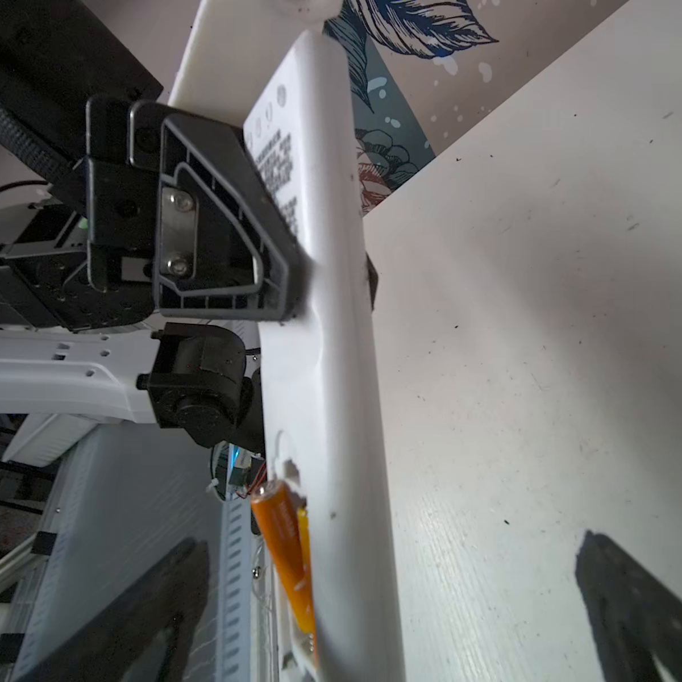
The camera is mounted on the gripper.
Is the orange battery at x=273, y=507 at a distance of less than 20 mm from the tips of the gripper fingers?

Nope

